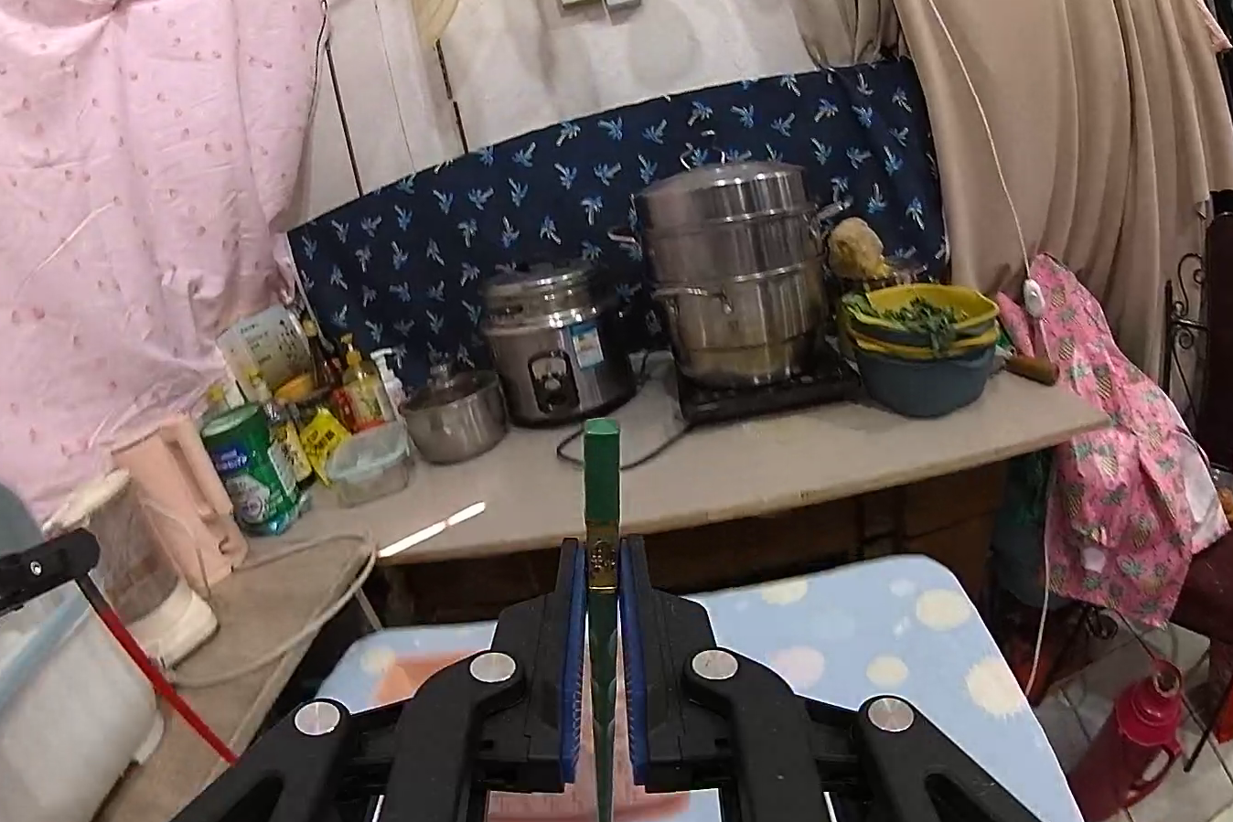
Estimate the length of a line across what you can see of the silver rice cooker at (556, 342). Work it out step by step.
True size ≈ 19.5 cm
Endpoints: (494, 362), (601, 328)
Apparent size = √((601 - 494)² + (362 - 328)²) = 112 px
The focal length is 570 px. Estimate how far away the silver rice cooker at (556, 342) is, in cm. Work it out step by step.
Depth = focal length × true size / apparent size = 570 × 19.5 / 112 = 99.2 cm
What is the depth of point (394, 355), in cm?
127.0
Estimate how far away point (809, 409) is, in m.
0.835
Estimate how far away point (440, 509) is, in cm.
81.0
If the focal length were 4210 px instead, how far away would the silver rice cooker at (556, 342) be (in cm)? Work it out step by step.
Depth = focal length × true size / apparent size = 4210 × 19.5 / 112 = 733.0 cm
